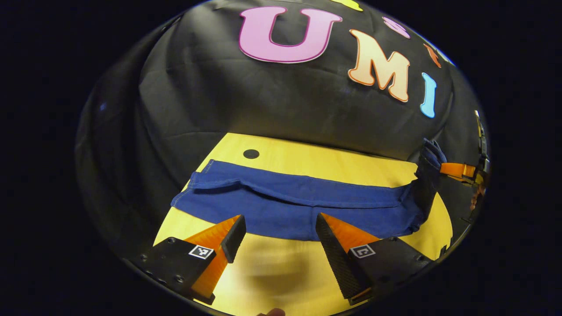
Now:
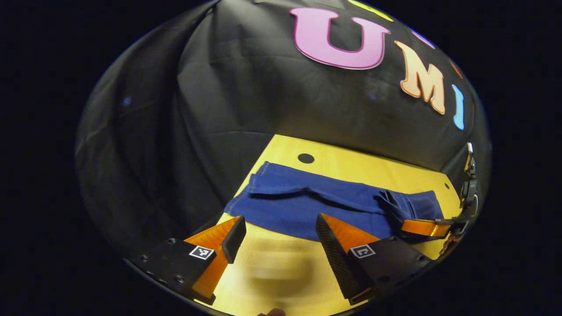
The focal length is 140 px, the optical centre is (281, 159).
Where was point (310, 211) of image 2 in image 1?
[247, 204]
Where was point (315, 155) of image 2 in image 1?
[262, 150]
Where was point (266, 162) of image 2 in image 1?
[211, 160]
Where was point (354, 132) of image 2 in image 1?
[300, 126]
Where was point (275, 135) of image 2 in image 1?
[227, 133]
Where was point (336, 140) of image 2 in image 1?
[283, 135]
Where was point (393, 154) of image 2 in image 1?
[348, 145]
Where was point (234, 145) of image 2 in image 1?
[191, 146]
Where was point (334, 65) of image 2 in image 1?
[274, 61]
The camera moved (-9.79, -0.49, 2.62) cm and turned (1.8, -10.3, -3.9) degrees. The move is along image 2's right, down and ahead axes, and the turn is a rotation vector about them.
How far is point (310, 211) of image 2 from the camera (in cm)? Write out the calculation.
Same point in image 1: (247, 204)
Lens distortion: too large to triangulate
Depth by eye ≈ 27.8 cm
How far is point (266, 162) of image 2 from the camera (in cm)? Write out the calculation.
Same point in image 1: (211, 160)
Lens distortion: too large to triangulate
Depth by eye ≈ 41.6 cm
